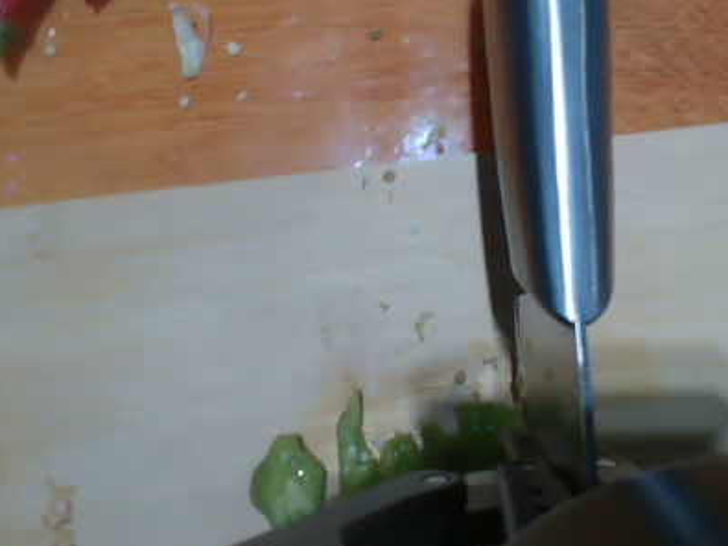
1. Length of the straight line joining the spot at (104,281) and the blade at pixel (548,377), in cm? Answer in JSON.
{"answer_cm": 15.1}
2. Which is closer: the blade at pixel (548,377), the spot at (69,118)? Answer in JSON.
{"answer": "blade at pixel (548,377)"}
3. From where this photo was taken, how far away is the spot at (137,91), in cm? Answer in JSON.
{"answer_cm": 28.4}
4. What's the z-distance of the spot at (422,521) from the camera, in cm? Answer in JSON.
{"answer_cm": 12.9}
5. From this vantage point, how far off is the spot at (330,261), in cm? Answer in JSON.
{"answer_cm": 25.9}
